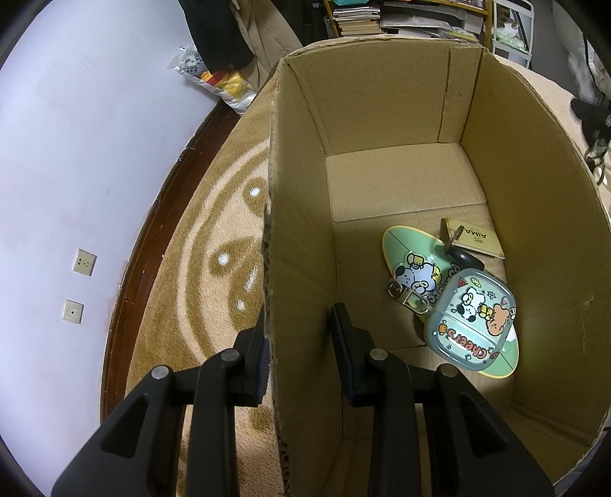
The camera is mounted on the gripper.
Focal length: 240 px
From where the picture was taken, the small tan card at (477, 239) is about 14 cm away.
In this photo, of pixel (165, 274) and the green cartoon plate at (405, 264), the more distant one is pixel (165, 274).
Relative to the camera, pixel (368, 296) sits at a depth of 16 cm.
